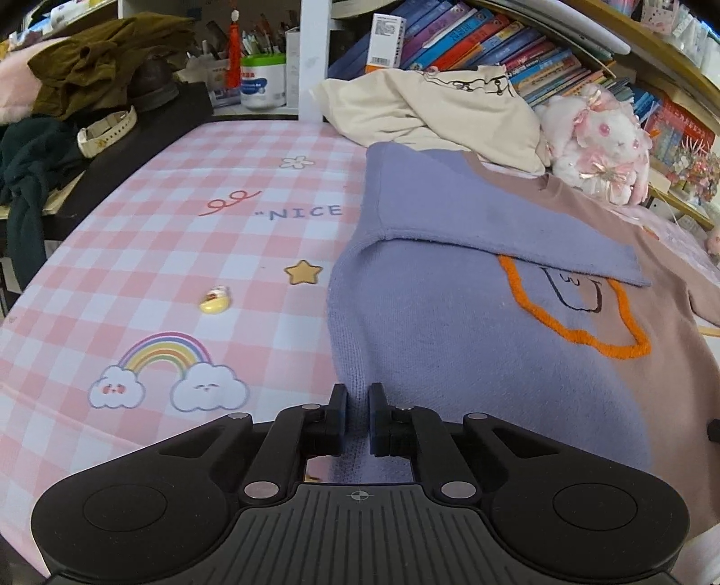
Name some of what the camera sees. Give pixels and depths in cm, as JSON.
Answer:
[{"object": "orange outline motif", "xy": [581, 335], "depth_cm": 20.5}, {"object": "sweater", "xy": [473, 360], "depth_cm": 17.9}, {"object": "pink checked tablecloth", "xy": [180, 252], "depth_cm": 23.6}]

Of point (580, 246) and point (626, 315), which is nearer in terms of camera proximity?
point (626, 315)

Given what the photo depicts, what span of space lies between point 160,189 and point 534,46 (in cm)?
59.7

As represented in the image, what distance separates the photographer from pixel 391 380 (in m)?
0.17

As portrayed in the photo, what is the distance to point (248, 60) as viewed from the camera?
1.421 feet

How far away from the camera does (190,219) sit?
0.27 metres

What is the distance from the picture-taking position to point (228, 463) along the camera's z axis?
0.227 feet

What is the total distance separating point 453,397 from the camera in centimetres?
16.4

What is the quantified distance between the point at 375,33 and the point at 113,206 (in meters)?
0.42

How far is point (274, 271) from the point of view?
23.0 cm

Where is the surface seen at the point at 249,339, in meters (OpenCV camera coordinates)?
(-0.066, 0.017, 0.191)

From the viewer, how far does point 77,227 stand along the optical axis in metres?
0.25

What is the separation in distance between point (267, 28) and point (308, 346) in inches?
26.96

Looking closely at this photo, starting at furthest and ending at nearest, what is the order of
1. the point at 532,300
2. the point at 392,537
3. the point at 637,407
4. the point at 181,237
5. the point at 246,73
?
the point at 246,73 → the point at 181,237 → the point at 532,300 → the point at 637,407 → the point at 392,537

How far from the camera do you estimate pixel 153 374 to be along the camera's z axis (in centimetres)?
16.6

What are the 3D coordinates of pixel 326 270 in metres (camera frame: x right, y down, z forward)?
(-0.025, -0.028, 0.235)

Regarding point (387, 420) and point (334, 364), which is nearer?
point (387, 420)

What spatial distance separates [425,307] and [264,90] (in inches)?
19.89
